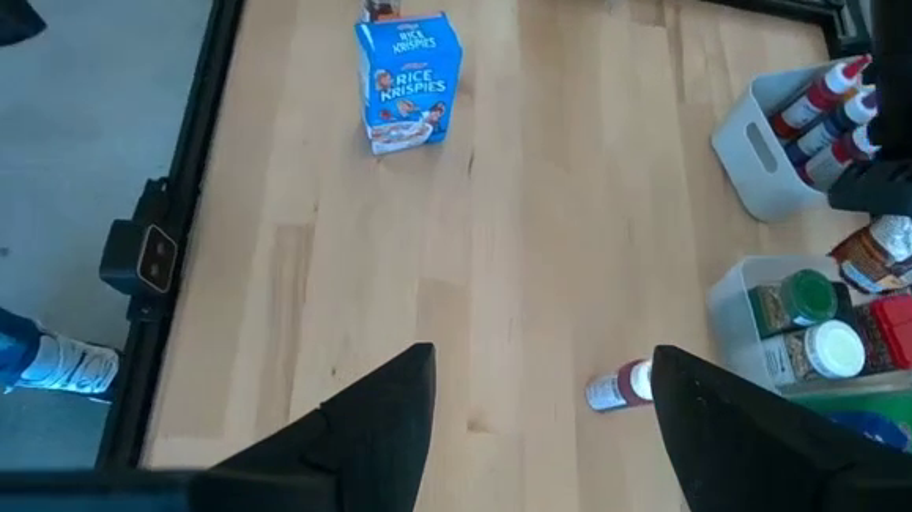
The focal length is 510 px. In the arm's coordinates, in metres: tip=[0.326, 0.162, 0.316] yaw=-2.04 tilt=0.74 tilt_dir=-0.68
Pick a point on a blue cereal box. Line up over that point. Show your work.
Blue cereal box: pixel (411, 49)
Spot straight below the gripper: (439, 443)
Offset right in the picture ≈ -0.043 m
Offset up in the picture ≈ 0.275 m
Picture right, in the arm's axes = (cos(yaw), sin(yaw)) = (cos(-2.04), sin(-2.04)) = (-0.452, -0.892)
Picture up, in the arm's axes = (-sin(yaw), cos(yaw)) = (0.892, -0.452)
Move = offset right × picture right + offset up × picture up = -0.043 × (-0.452, -0.892) + 0.275 × (0.892, -0.452) = (0.265, -0.086) m
Goal = tip + move = (0.326, 0.162) + (0.265, -0.086) = (0.591, 0.076) m
Length of the move = √(0.265² + (-0.086)²) = 0.279 m
Lined up to begin with (within 0.02 m)? 0.279 ≥ 0.02, so no
